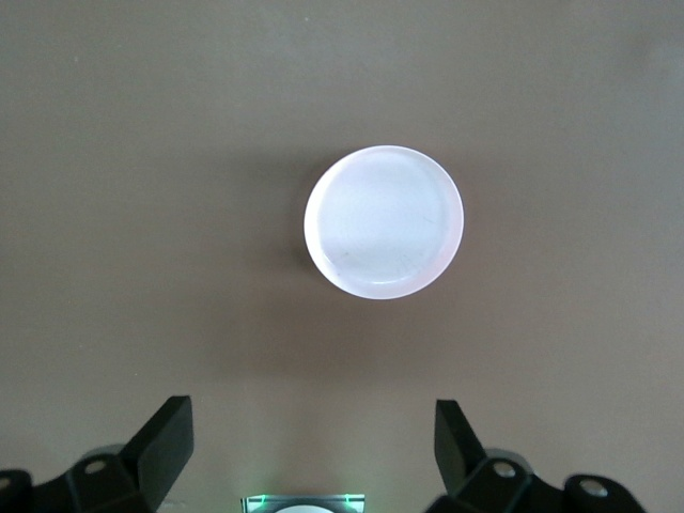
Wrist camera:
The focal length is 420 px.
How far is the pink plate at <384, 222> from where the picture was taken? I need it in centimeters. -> 49.4cm.
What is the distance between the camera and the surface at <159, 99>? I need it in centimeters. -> 44.1cm.
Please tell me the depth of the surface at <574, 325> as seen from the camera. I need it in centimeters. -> 55.2cm.
